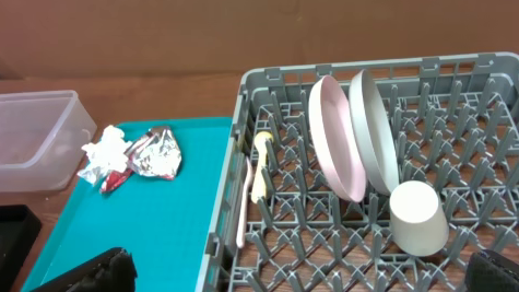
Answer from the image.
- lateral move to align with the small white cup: right by 13.7 cm
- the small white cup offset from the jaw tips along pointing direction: 26.6 cm
